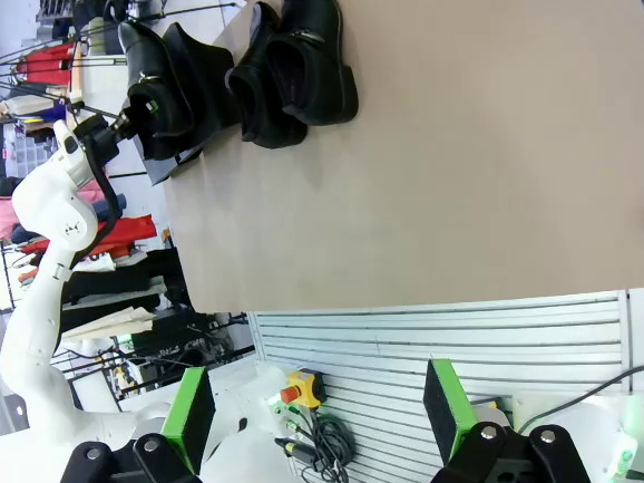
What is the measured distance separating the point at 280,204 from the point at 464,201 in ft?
1.20

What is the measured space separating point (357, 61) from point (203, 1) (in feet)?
9.04

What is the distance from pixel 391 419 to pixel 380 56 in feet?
2.29

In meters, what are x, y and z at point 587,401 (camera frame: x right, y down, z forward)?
(0.380, 0.221, 0.457)

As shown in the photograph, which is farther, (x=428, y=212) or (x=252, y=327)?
(x=252, y=327)

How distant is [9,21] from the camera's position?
4.11 meters

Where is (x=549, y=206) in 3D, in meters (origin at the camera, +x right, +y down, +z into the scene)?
(0.232, -0.037, 0.368)

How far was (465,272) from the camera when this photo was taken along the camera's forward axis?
1.514 feet

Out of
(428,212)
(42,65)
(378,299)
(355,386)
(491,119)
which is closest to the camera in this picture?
(491,119)

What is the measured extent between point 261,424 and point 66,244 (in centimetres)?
66.6

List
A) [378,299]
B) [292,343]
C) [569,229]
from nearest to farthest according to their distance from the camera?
1. [569,229]
2. [378,299]
3. [292,343]

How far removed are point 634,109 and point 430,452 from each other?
27.92 inches

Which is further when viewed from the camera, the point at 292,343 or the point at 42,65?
the point at 42,65

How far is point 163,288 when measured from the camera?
212.1 centimetres

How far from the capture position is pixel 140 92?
63.7 cm

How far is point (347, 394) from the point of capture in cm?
90.0

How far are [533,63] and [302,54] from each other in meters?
0.28

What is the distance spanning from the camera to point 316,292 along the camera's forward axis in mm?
686

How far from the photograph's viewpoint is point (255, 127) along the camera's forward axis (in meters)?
0.58

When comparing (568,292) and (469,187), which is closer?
(568,292)

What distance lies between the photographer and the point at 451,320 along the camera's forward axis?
0.65 m

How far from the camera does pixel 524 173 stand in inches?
15.09

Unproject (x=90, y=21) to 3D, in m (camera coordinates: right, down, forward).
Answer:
(-2.334, -2.270, 3.231)
